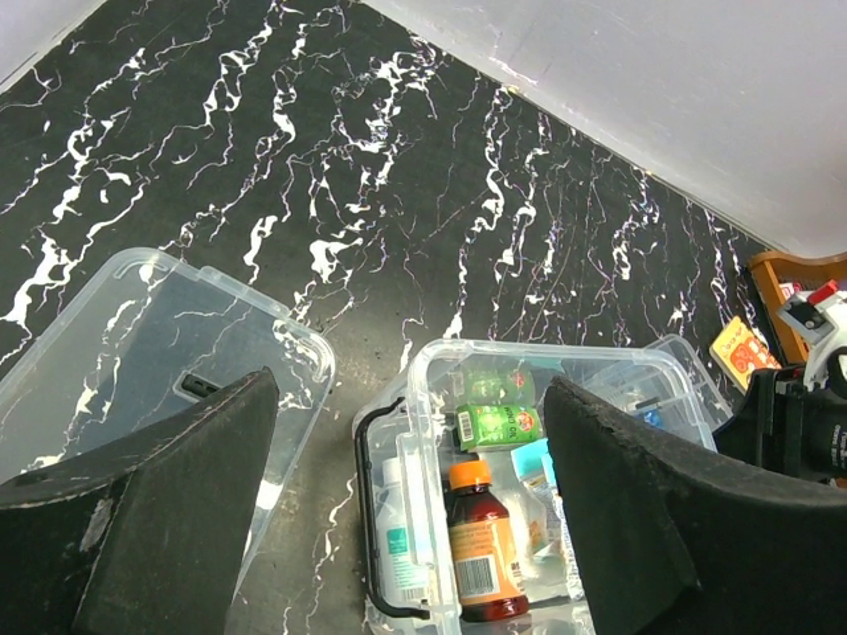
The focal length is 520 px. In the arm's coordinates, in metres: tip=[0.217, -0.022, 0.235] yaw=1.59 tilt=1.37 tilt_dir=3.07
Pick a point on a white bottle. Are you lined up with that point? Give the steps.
White bottle: pixel (404, 585)
Where the gripper would land if it went straight down: (266, 498)
Offset right in the picture ~ 0.080 m
Offset up in the picture ~ -0.050 m
Picture right, in the arm's axes = (cos(yaw), sin(yaw)) = (cos(1.59), sin(1.59)) = (-0.019, 1.000)
Picture up, in the arm's axes = (-sin(yaw), cos(yaw)) = (-1.000, -0.019)
Move = offset right * picture right + offset up * picture up = 0.080 * (-0.019, 1.000) + (-0.050) * (-1.000, -0.019) = (0.048, 0.081) m
Target = tip + move = (0.217, -0.022) + (0.048, 0.081) = (0.265, 0.059) m
Length of the move = sqrt(0.048**2 + 0.081**2) = 0.094 m
Lined up (within 0.02 m)? 0.094 >= 0.02, so no
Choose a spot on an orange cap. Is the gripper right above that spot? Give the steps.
Orange cap: pixel (471, 472)
Where the gripper would land if it went straight down: (266, 498)
Offset right in the picture ~ 0.131 m
Offset up in the picture ~ 0.020 m
Picture right, in the arm's axes = (cos(yaw), sin(yaw)) = (cos(1.59), sin(1.59)) = (-0.019, 1.000)
Picture up, in the arm's axes = (-sin(yaw), cos(yaw)) = (-1.000, -0.019)
Move = offset right * picture right + offset up * picture up = 0.131 * (-0.019, 1.000) + 0.020 * (-1.000, -0.019) = (-0.022, 0.131) m
Target = tip + move = (0.217, -0.022) + (-0.022, 0.131) = (0.195, 0.109) m
Length of the move = sqrt((-0.022)**2 + 0.131**2) = 0.133 m
Lined up (within 0.02 m)? 0.133 >= 0.02, so no
